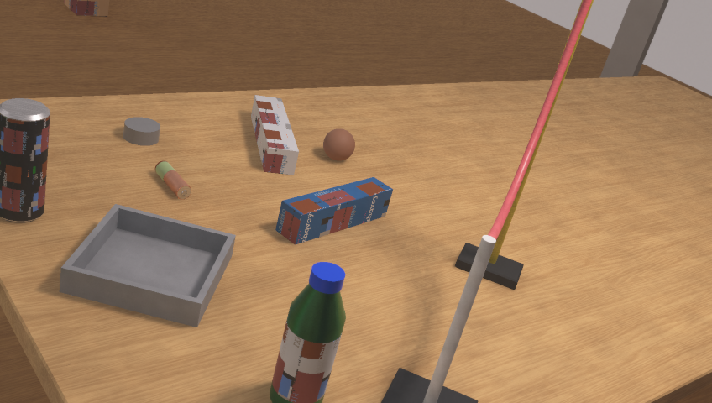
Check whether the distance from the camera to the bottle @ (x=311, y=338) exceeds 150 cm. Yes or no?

No

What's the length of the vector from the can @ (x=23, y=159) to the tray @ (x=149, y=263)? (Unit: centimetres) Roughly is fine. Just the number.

18

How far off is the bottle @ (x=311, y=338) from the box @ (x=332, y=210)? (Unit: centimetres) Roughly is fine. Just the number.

34

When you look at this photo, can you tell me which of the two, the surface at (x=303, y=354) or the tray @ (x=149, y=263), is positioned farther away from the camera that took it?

tray @ (x=149, y=263)

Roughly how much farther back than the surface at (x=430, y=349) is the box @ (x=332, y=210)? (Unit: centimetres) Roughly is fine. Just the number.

15

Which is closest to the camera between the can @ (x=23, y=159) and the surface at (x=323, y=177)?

can @ (x=23, y=159)

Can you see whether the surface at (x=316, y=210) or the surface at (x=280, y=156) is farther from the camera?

surface at (x=280, y=156)

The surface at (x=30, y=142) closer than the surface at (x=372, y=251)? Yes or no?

Yes

